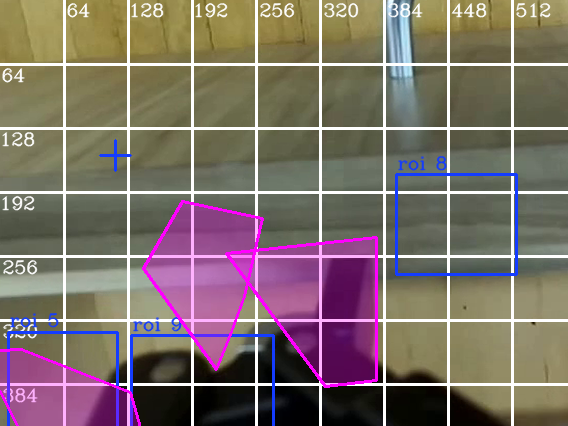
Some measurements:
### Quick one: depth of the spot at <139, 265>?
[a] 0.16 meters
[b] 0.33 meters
a

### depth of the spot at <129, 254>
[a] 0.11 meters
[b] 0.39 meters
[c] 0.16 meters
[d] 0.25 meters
c

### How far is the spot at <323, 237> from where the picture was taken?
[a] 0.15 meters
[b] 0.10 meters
a

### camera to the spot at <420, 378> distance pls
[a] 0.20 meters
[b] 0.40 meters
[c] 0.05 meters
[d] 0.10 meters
d

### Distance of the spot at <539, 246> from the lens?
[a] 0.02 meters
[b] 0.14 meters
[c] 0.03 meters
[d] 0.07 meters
b

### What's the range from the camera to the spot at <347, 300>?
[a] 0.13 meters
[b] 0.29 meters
a

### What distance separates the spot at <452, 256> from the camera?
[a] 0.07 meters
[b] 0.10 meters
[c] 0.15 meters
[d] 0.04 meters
c

